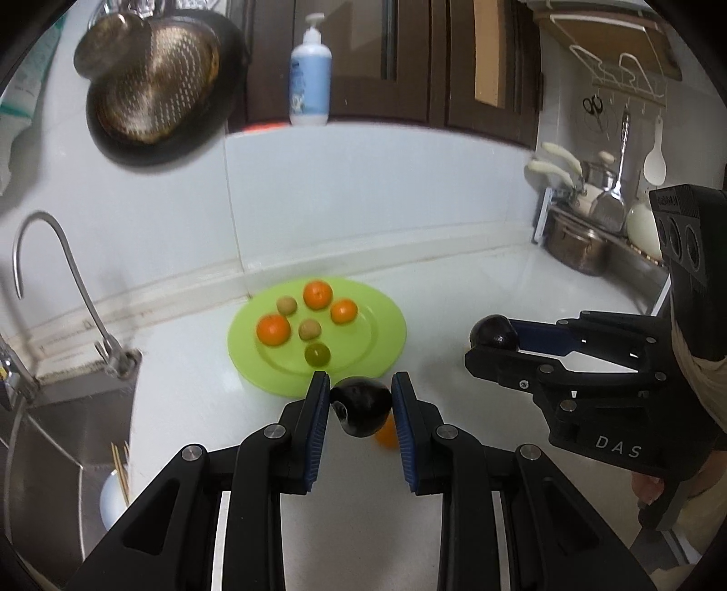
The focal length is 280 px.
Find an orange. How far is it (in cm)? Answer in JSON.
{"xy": [273, 327], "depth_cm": 31.4}
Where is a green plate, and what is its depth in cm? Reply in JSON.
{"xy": [364, 348], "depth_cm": 32.9}
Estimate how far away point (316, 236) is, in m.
0.43
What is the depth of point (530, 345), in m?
0.15
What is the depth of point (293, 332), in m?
0.35
